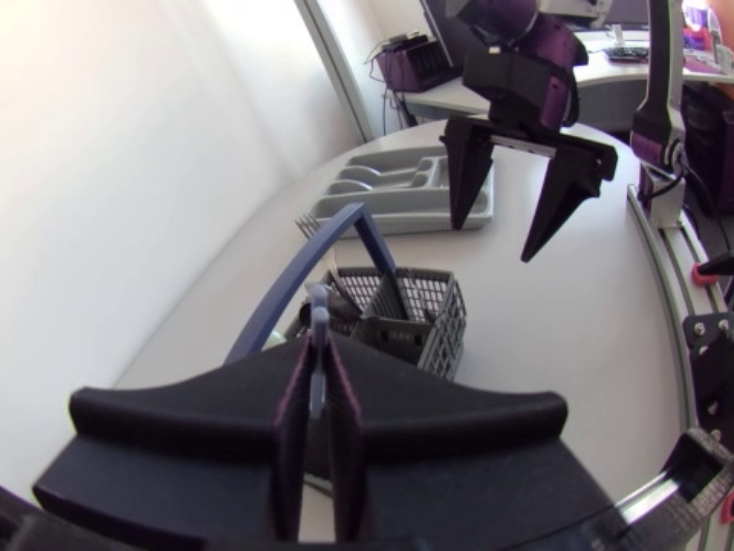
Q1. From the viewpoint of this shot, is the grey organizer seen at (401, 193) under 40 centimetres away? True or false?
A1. False

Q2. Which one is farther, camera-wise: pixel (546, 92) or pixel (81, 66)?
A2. pixel (81, 66)

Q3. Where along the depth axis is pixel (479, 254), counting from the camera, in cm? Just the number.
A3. 50.9

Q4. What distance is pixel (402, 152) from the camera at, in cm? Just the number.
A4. 77.4

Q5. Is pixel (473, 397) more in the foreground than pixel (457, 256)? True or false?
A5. True

